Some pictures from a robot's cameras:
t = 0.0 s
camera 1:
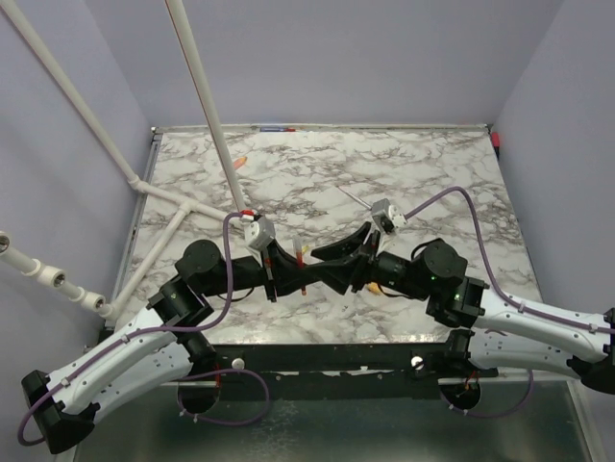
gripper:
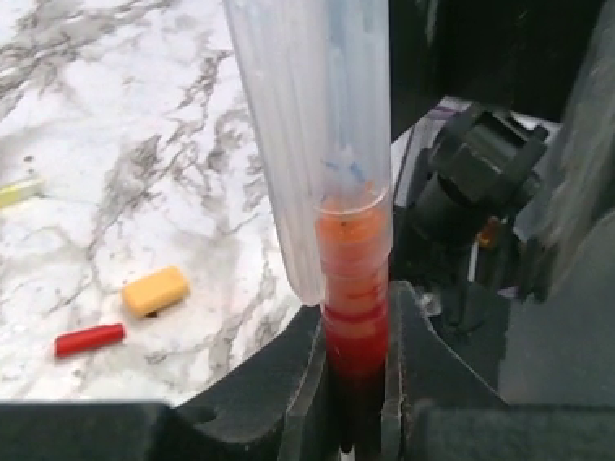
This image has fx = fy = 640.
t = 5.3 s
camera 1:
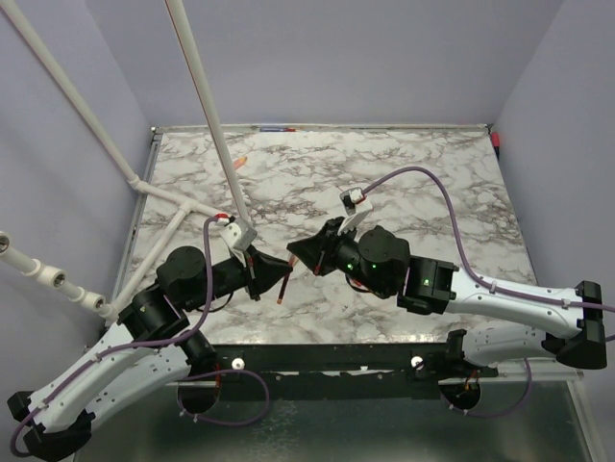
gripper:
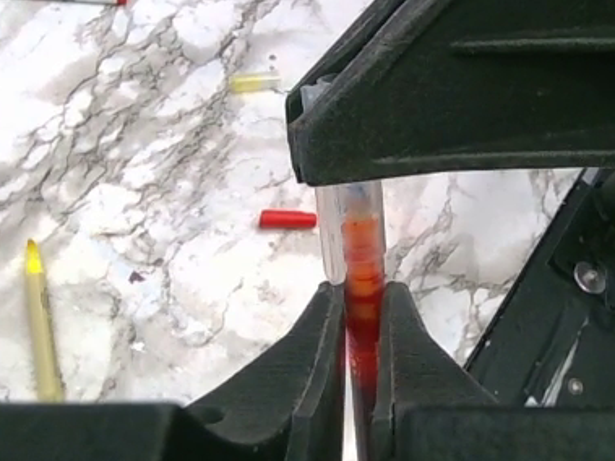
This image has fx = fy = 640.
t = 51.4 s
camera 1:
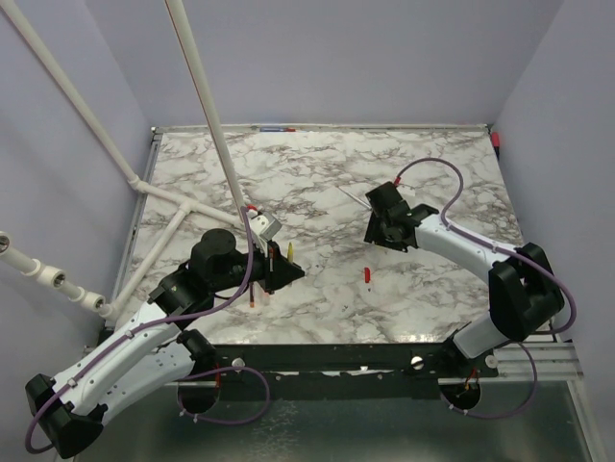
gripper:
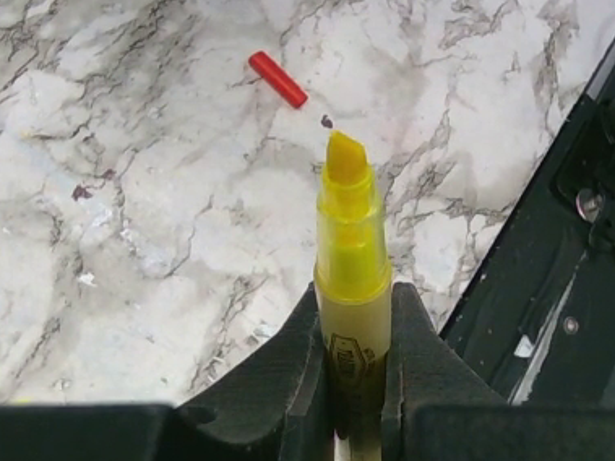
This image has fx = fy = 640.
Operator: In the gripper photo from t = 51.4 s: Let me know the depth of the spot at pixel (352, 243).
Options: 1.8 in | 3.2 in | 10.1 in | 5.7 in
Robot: 3.2 in
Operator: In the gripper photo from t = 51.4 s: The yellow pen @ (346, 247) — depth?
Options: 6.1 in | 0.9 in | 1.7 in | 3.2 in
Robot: 3.2 in
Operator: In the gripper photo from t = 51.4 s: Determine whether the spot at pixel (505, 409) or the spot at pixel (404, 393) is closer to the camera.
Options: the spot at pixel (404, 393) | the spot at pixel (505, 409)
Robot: the spot at pixel (505, 409)
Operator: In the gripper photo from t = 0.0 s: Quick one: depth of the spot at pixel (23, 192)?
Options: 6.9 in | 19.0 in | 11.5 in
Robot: 19.0 in
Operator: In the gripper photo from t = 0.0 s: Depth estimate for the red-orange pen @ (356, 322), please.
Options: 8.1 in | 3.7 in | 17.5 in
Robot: 3.7 in
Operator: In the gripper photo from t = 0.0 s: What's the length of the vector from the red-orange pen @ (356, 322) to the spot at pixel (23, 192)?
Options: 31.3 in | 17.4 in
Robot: 17.4 in
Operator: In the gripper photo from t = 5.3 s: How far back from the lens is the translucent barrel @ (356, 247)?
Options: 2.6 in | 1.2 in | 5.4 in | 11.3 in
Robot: 5.4 in
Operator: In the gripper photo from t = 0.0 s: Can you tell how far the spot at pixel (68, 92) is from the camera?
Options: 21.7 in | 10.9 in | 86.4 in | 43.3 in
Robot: 21.7 in
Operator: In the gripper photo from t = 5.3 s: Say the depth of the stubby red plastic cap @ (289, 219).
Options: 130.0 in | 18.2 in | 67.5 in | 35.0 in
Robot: 18.2 in
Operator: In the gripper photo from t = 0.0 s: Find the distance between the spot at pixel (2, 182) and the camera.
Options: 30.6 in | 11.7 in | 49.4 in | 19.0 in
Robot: 19.0 in
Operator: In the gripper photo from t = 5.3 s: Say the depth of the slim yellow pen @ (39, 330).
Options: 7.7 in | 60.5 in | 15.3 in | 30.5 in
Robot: 15.3 in
